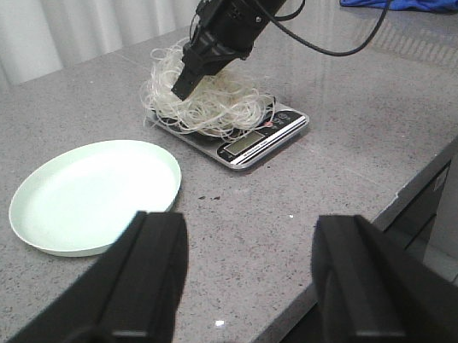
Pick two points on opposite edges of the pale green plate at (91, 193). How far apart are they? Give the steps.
True size ≈ 18.0 cm
Edge pixels: (22, 241), (165, 149)
Apparent size = √((165 - 22)² + (241 - 149)²) = 170 px
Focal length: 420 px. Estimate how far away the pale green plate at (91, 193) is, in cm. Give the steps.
Distance = focal length × true size / apparent size = 420 × 18.0 / 170 = 44.5 cm
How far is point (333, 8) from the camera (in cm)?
101.1
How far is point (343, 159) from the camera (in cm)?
52.4
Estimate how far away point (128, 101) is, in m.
0.68
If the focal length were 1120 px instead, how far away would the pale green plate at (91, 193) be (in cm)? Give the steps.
Distance = focal length × true size / apparent size = 1120 × 18.0 / 170 = 118.6 cm
